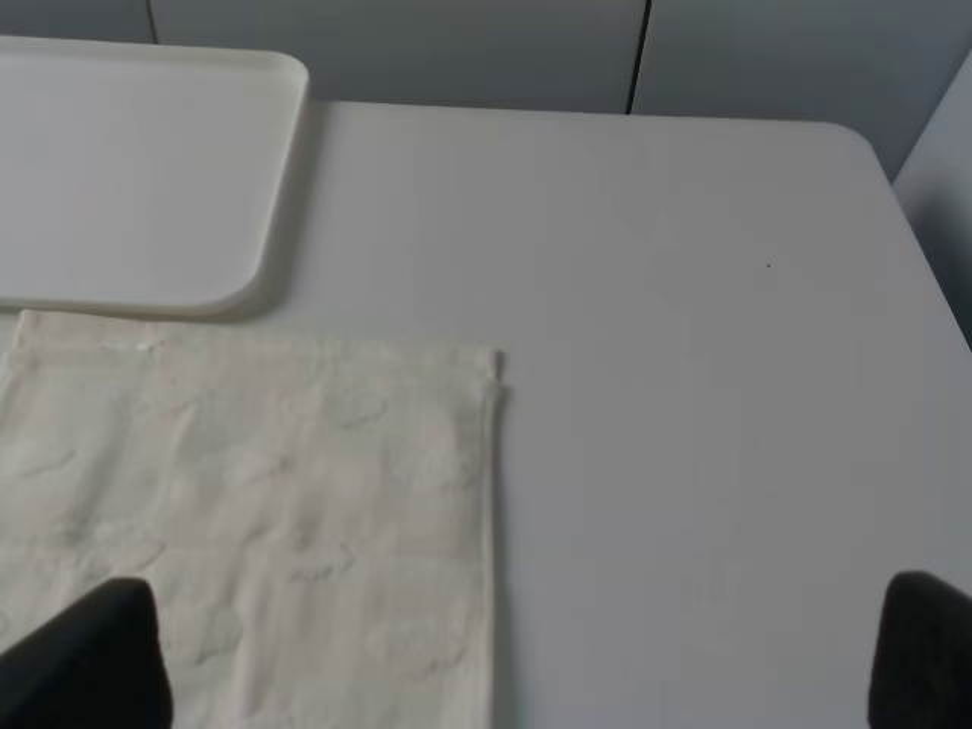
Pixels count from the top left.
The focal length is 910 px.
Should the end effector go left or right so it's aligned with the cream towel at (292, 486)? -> Left
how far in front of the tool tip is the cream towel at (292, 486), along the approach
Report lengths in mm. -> Approximately 274mm
